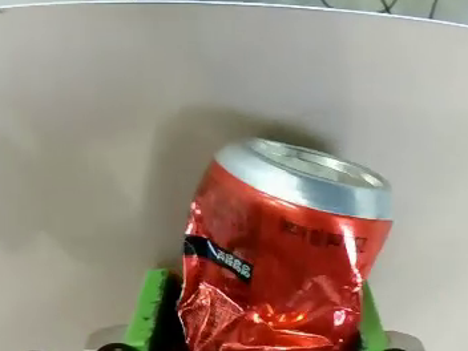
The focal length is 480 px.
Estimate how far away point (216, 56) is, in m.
0.135
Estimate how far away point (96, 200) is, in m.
0.141
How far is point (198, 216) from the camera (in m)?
0.118
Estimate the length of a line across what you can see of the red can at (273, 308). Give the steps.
Real size: about 4.5 cm
Opposite edges: (183, 284), (356, 331)
Size in the image = sqrt((356 - 183)^2 + (331 - 284)^2) = 179 px
